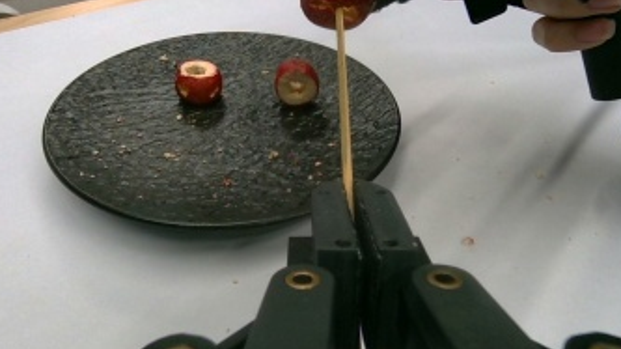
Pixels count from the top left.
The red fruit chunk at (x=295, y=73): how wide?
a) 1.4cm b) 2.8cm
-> b
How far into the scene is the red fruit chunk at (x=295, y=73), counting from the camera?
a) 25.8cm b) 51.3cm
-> a
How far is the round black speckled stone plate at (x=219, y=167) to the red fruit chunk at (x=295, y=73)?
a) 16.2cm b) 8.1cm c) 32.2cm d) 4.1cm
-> b
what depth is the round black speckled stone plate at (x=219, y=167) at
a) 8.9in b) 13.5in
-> a
